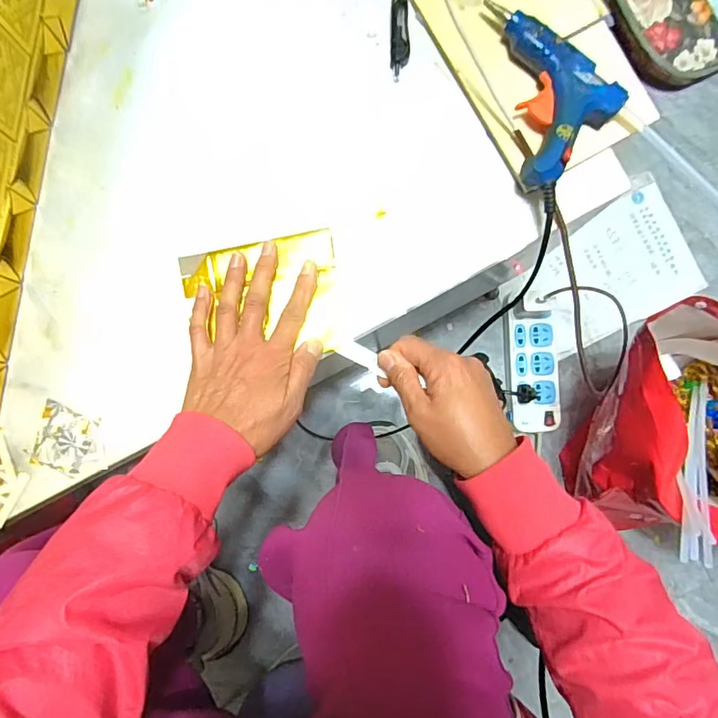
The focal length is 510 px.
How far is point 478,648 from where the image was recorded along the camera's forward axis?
0.29 meters

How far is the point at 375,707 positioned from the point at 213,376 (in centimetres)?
24.2

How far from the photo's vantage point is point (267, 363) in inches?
14.81

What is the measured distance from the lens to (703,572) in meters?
0.73

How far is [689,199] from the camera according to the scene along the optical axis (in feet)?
2.55

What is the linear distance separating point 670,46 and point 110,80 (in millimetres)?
769

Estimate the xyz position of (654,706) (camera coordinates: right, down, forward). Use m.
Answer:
(0.170, 0.202, 0.287)

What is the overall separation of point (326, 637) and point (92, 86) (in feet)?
1.48

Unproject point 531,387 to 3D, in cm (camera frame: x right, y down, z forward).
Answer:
(24.3, 4.5, 73.1)

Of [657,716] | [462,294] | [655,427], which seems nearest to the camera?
[657,716]

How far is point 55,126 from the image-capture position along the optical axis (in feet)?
1.38

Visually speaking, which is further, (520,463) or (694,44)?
(694,44)

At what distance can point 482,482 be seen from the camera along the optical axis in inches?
13.46

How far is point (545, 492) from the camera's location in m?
0.34

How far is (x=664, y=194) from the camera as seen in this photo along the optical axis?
78.6 centimetres

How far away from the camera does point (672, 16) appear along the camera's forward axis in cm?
78.0

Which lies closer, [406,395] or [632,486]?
[406,395]

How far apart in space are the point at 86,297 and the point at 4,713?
29.1 cm

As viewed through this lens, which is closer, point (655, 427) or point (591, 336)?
point (655, 427)

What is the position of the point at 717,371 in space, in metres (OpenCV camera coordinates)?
(0.456, 0.020, 0.668)

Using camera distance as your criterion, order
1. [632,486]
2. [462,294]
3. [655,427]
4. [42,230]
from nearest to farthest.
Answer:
[42,230]
[655,427]
[632,486]
[462,294]

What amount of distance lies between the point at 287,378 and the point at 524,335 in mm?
476

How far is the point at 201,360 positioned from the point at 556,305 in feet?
1.86
